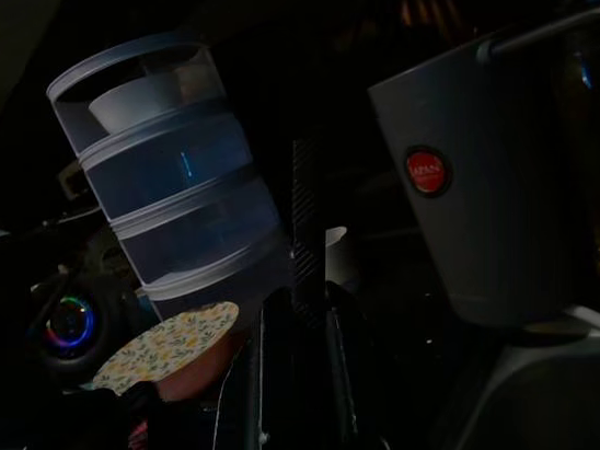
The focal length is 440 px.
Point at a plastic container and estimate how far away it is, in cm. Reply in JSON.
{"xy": [172, 141], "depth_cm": 58.6}
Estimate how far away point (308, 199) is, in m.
0.096
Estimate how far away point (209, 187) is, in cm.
59.1
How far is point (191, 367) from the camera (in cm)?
46.1
